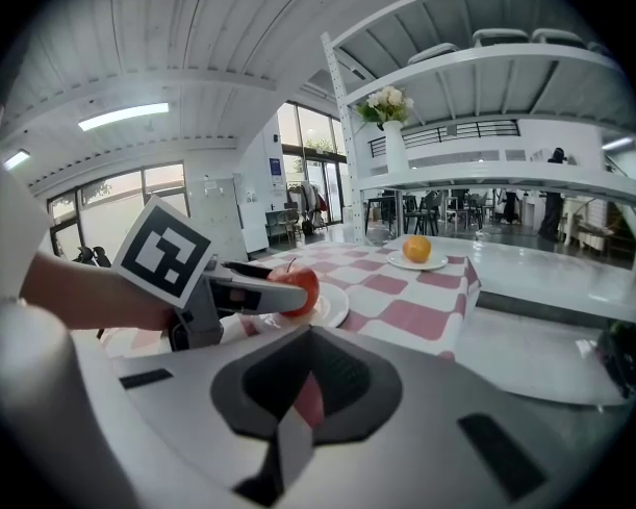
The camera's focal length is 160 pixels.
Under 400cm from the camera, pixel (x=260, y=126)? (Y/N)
Y.
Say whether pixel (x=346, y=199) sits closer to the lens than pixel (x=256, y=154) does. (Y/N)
N.
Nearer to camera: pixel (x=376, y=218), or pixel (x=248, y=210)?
pixel (x=248, y=210)
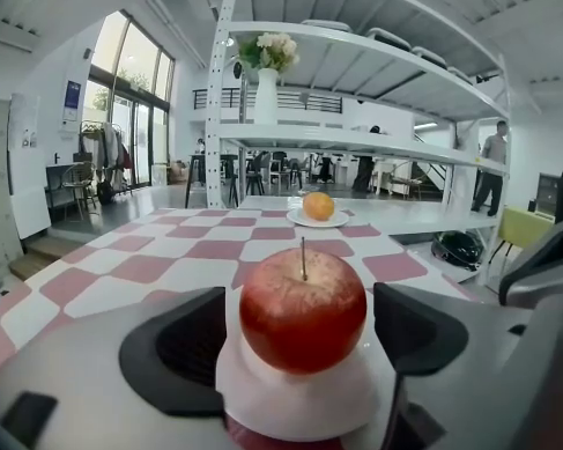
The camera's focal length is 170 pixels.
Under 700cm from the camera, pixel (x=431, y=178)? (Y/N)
Y.
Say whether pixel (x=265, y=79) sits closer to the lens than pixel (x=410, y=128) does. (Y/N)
Y.
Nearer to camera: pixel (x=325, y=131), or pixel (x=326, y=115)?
pixel (x=325, y=131)
